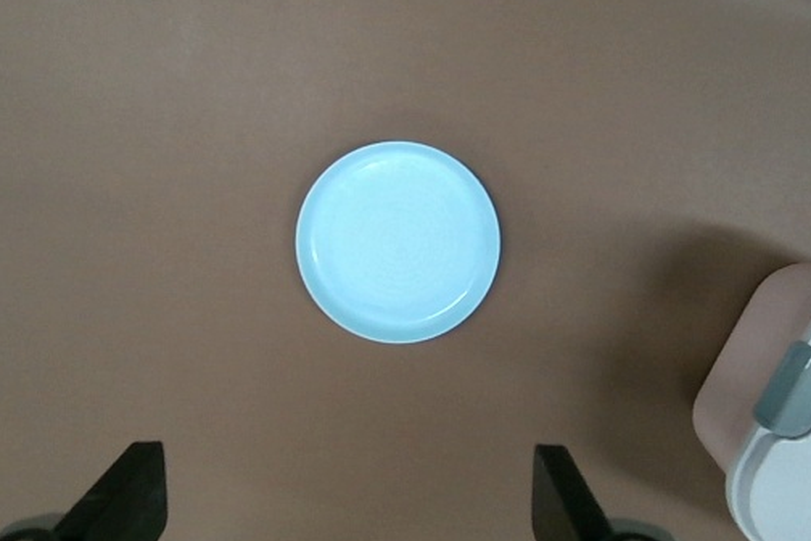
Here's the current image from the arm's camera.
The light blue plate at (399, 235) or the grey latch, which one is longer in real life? the light blue plate
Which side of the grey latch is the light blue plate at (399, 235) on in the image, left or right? left
